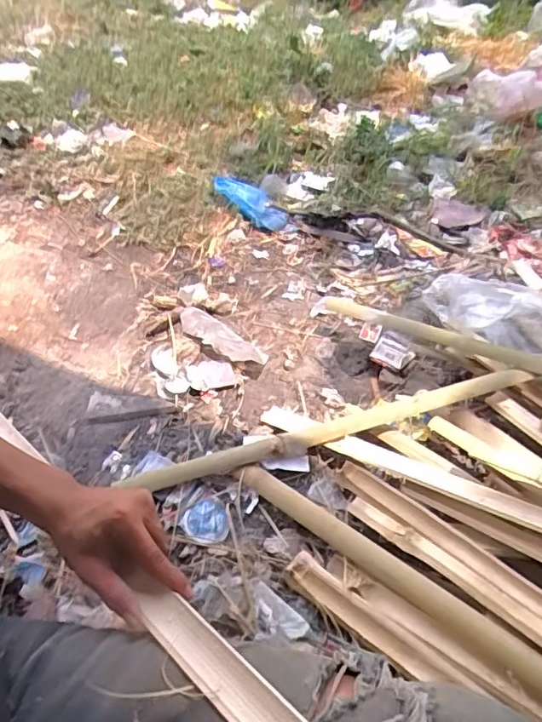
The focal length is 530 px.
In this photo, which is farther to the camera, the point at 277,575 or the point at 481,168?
the point at 481,168

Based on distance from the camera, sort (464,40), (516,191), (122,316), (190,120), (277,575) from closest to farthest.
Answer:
(277,575) < (122,316) < (516,191) < (190,120) < (464,40)

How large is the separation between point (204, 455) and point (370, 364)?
1.234ft

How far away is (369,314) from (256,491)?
0.430 meters

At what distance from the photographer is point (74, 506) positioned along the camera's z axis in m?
0.468

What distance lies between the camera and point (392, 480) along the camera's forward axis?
2.768 ft

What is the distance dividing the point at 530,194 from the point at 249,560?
1320 millimetres

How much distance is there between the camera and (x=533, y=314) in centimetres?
103.9

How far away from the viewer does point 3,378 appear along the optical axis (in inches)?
37.73

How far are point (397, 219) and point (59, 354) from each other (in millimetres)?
892

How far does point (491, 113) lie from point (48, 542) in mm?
1812

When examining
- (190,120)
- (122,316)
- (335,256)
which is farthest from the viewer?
(190,120)

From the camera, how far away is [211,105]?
1.733 m

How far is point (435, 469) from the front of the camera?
31.45 inches

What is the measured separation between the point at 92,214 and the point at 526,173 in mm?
1209

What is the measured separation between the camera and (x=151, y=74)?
6.596 ft

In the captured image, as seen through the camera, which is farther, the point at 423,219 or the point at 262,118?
the point at 262,118

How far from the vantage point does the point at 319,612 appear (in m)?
0.690

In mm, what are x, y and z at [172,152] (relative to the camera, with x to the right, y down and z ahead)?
(-280, -594, 1519)

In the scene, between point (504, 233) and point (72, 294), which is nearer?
point (72, 294)

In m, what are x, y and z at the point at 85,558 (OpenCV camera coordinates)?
(-0.157, 0.168, 0.452)

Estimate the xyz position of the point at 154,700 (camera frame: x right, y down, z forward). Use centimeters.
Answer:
(-8.4, 24.5, 38.4)

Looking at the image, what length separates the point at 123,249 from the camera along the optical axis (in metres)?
1.237
